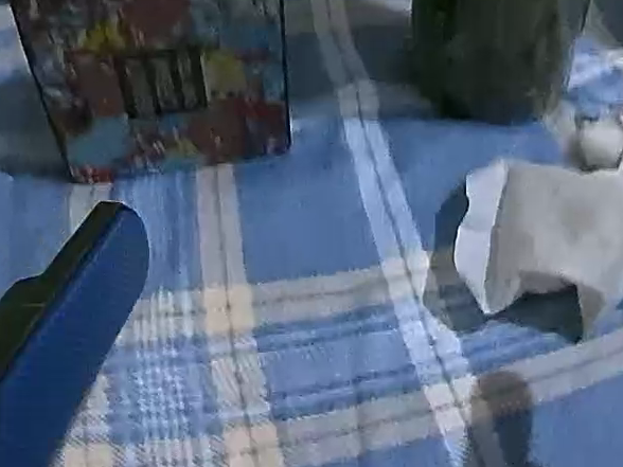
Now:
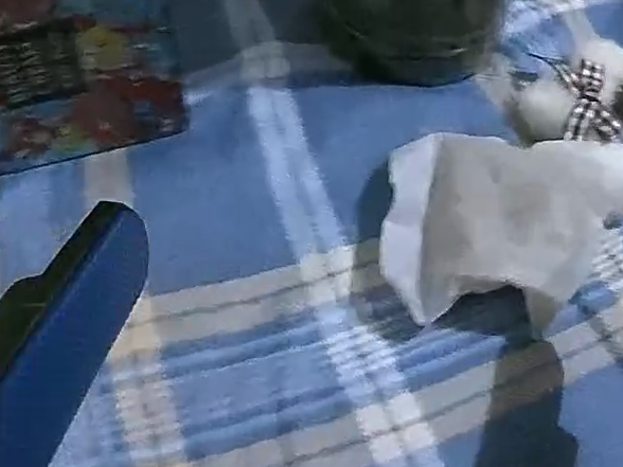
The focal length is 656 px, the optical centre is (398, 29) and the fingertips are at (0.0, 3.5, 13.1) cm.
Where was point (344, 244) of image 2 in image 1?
[423, 249]
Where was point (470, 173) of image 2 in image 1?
[533, 190]
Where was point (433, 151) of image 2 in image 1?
[503, 174]
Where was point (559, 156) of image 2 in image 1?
[613, 181]
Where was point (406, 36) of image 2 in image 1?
[482, 81]
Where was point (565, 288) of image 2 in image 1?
[613, 290]
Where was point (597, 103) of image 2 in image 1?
out of view
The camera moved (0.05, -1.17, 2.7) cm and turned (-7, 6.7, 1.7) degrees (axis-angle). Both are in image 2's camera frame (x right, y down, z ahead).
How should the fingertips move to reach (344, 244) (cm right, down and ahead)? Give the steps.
Match in image 1: (423, 249)
Lens distortion: small
Corrected for the turn = (423, 249) rotated by (7, -6.7, -1.7) degrees = (352, 164)
Parallax in y = 164 − 244 = -80 px
Pixels from centre = 164 − 29 = 135 px
Depth = (focal length × move down − pixels from centre × move ahead) ÷ parallax = (656 × (-1.17) − 135 × 2.7) ÷ (-80) = (-767.52 − 364.5) ÷ (-80) = -1132.02 ÷ (-80) = 14.2 cm
Right of the camera ≈ -1.2 cm
Down from the camera ≈ 4.8 cm
Offset = (right, down, depth) − fingertips = (-1.2, 4.8, 14.2) − (0.0, 3.5, 13.1) = (-1.2, 1.3, 1.1) cm
Between the fingers? maybe
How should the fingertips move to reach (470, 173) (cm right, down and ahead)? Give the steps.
Match in image 1: (533, 190)
Lens distortion: small
Corrected for the turn = (533, 190) rotated by (7, -6.7, -1.7) degrees = (456, 102)
Parallax in y = 102 − 173 = -71 px
Pixels from centre = 102 − 29 = 73 px
Depth = (focal length × move down − pixels from centre × move ahead) ÷ parallax = (656 × (-1.17) − 73 × 2.7) ÷ (-71) = (-767.52 − 197.1) ÷ (-71) = -964.62 ÷ (-71) = 13.6 cm
Right of the camera = (x − centre x) × depth ÷ focal length = (470 − 398) × 13.6 ÷ 656 = 1.5 cm
Down from the camera = (y − centre y) × depth ÷ focal length = (173 − 29) × 13.6 ÷ 656 = 3.0 cm
Offset = (right, down, depth) − fingertips = (1.5, 3.0, 13.6) − (0.0, 3.5, 13.1) = (1.5, -0.5, 0.5) cm
Between the fingers? maybe
